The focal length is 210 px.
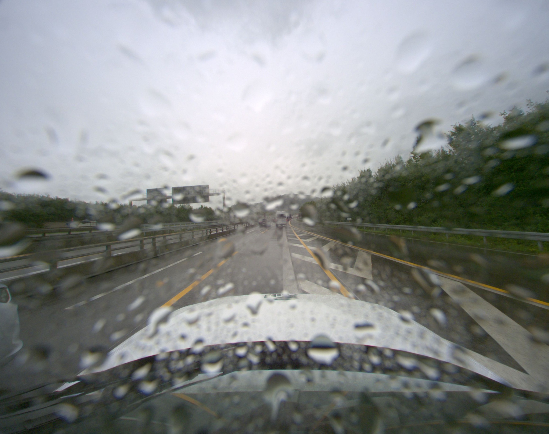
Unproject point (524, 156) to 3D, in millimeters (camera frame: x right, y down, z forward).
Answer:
(13943, -3319, 11622)

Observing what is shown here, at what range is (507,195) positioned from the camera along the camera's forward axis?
39.5ft

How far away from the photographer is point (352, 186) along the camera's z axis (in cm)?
3019

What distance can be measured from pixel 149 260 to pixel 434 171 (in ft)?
63.0

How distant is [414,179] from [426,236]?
22.0 ft

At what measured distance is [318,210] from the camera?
192 ft

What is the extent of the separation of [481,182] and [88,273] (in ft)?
66.5

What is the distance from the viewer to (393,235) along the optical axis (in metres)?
16.7

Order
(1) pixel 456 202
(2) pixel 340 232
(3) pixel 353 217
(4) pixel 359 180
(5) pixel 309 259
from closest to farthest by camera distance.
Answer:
(5) pixel 309 259, (1) pixel 456 202, (2) pixel 340 232, (4) pixel 359 180, (3) pixel 353 217

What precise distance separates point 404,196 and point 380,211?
4201 mm

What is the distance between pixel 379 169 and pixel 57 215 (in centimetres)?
5243

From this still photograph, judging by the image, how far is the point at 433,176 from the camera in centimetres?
1651

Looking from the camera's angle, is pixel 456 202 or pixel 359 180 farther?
pixel 359 180

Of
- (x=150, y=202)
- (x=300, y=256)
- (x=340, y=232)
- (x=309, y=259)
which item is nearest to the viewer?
(x=309, y=259)

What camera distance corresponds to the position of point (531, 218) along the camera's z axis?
472 inches

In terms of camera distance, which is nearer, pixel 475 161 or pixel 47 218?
pixel 475 161

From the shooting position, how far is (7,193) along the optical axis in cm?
3052

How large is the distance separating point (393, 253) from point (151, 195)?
55.7m

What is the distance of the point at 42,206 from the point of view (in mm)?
34827

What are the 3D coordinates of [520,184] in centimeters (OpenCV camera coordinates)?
(1333, -172, 1129)

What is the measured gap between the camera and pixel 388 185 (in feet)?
77.8

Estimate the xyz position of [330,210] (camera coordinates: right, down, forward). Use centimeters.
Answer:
(1134, -117, 4463)
